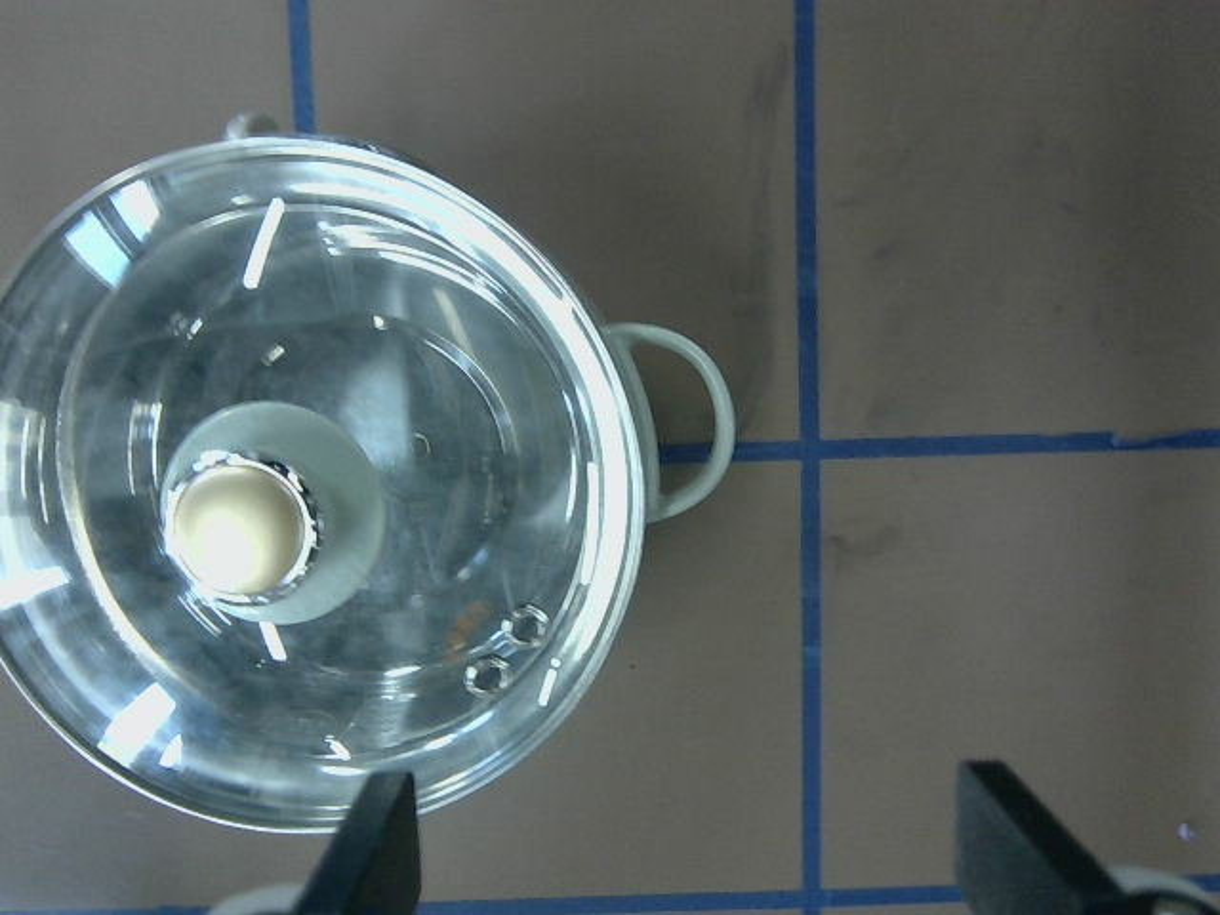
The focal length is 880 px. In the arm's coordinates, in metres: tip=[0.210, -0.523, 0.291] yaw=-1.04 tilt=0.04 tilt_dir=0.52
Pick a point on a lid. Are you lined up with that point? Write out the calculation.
Lid: pixel (325, 494)
Where the gripper would land: (640, 544)
Offset right in the image ≈ -0.098 m
Offset up in the image ≈ 0.045 m
Image right, in the arm's axes = (cos(yaw), sin(yaw)) = (cos(-1.04), sin(-1.04)) = (0.506, -0.862)
Image up, in the arm's axes = (-sin(yaw), cos(yaw)) = (0.862, 0.506)
Move = offset right * image right + offset up * image up = -0.098 * (0.506, -0.862) + 0.045 * (0.862, 0.506) = (-0.011, 0.107) m
New position = tip + move = (0.210, -0.523) + (-0.011, 0.107) = (0.199, -0.416) m
Distance to move = sqrt((-0.011)^2 + 0.107^2) = 0.108 m
Lined up (within 0.02 m)? 0.108 >= 0.02, so no
